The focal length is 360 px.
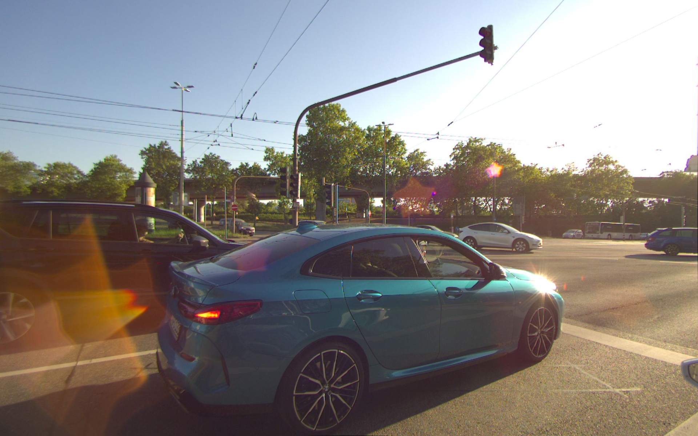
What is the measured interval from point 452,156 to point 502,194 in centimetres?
1233

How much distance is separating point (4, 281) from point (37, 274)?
1.04 feet

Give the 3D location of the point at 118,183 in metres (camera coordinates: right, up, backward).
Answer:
(-48.84, 7.54, -74.86)

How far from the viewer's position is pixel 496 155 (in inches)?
2691

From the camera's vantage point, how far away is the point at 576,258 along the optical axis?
14.8 metres

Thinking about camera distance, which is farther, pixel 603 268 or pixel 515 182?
pixel 515 182

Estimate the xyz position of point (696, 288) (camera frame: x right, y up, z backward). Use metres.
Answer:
(8.12, -1.53, -8.44)

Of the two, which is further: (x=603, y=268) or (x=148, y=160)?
(x=148, y=160)

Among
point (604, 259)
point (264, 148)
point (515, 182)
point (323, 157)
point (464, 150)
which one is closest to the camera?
point (604, 259)

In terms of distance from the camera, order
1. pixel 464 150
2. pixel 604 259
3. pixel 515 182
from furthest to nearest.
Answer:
pixel 464 150
pixel 515 182
pixel 604 259

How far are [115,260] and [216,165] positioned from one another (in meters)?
75.8

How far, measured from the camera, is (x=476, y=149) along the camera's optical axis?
66.0 meters

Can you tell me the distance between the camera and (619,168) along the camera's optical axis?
79.4 meters

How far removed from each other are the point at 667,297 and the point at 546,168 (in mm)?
75008

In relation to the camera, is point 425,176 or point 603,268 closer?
point 603,268

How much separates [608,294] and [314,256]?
7587 millimetres

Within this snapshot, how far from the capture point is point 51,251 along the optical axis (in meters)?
4.21

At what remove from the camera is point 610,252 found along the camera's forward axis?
18330 mm

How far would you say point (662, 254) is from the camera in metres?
17.1

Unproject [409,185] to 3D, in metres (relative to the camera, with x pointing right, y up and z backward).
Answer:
(12.44, 7.39, -77.42)

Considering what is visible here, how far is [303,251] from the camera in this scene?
2646 millimetres

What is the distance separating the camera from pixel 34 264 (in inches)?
163

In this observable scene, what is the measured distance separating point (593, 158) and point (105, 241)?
94.4 meters
